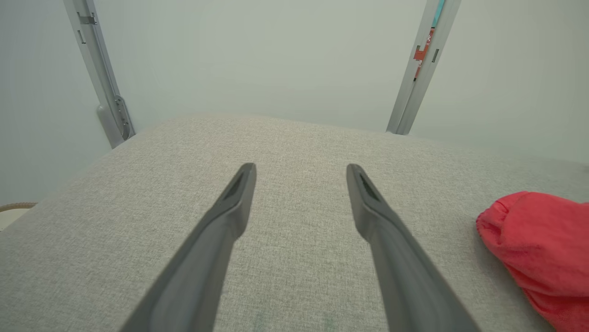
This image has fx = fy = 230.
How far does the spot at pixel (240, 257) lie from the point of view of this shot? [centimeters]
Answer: The camera is 19.7cm from the spot at pixel (240, 257).
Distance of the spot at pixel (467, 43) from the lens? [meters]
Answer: I'd estimate 0.578m.
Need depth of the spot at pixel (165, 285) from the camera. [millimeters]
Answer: It's roughly 55mm from the lens.
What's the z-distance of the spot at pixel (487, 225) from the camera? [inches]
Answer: Estimated at 8.3in.
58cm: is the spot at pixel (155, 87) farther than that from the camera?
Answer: Yes.
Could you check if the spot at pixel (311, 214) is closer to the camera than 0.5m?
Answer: Yes.
